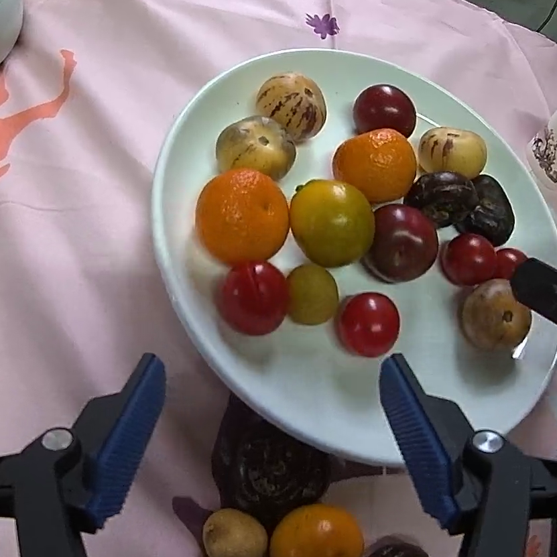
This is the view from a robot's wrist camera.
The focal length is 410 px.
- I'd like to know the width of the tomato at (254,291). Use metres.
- approximately 0.031 metres
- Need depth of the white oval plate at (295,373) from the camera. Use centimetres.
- approximately 18.5 centimetres
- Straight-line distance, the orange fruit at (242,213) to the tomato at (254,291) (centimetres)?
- approximately 3.5 centimetres
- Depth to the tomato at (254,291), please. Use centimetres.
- approximately 17.1 centimetres
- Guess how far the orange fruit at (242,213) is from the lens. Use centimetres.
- approximately 17.9 centimetres
